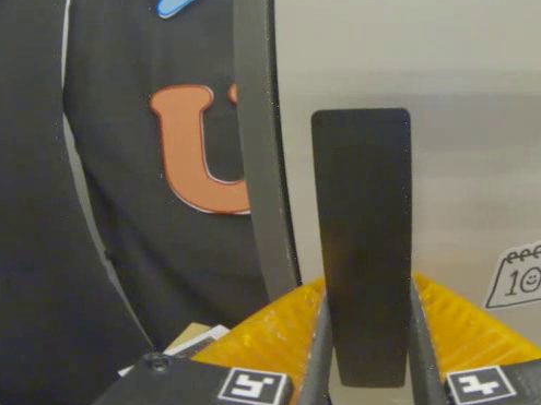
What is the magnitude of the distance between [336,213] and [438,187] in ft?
0.154

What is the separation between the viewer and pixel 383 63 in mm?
119

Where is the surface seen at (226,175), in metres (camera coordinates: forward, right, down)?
(0.731, -0.091, -0.061)

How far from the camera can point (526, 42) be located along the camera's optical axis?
0.318 ft

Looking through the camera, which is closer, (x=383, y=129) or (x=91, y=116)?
(x=383, y=129)

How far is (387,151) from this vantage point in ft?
0.346

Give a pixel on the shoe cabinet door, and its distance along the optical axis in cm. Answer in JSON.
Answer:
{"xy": [524, 104], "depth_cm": 10.7}

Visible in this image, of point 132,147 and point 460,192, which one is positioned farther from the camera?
point 132,147

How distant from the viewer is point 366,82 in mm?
123

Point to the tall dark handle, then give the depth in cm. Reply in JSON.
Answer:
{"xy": [362, 235], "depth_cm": 11.8}

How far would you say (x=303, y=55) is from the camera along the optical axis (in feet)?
0.416

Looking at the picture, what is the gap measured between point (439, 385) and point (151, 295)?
0.983 meters

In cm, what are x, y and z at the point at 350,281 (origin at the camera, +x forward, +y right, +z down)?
(12.5, 2.7, 3.3)

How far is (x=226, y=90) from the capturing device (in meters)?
0.682

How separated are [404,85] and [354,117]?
0.034m

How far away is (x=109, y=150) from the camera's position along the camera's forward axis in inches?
32.52

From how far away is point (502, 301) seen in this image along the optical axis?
14.2cm

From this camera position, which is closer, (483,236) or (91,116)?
(483,236)

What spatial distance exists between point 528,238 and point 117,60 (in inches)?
35.05
